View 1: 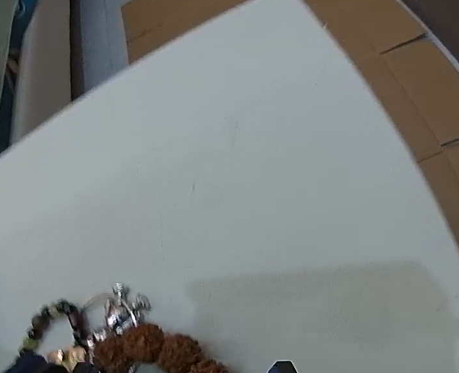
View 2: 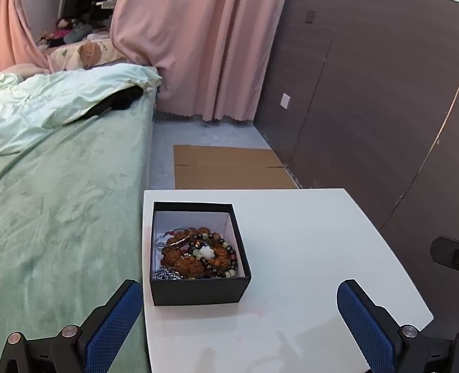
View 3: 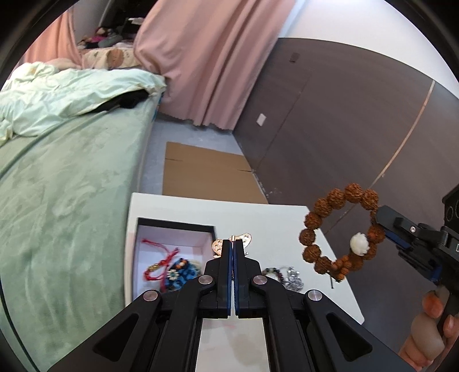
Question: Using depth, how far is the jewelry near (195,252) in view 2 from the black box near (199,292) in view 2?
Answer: 5cm

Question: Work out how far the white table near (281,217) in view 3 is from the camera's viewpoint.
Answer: 40cm

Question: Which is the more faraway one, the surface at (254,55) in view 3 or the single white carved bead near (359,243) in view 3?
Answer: the surface at (254,55) in view 3

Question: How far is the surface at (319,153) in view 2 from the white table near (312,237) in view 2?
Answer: 85cm

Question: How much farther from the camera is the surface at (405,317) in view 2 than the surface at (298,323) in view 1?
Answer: 9cm

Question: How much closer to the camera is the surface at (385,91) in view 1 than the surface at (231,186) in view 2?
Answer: 49cm

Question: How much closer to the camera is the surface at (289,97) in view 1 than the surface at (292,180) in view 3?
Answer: 78cm

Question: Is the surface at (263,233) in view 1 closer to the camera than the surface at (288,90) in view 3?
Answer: yes

